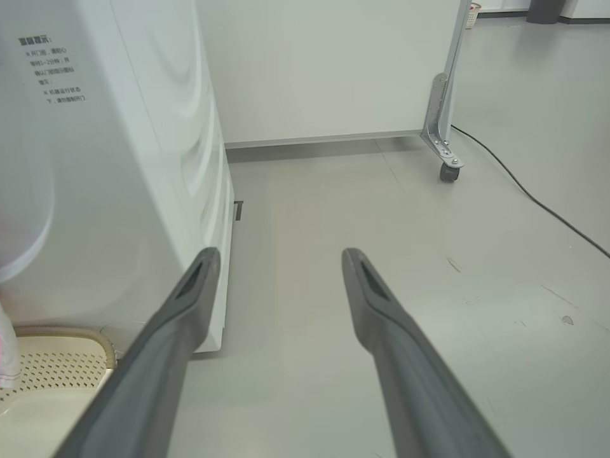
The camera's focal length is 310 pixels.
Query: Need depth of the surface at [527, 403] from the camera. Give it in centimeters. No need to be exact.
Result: 45
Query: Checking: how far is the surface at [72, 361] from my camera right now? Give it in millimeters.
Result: 399
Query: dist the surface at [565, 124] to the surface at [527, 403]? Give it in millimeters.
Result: 1108
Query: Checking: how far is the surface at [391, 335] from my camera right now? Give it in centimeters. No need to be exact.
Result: 8
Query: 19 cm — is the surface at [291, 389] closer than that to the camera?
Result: No.
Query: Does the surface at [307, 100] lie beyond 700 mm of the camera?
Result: Yes.
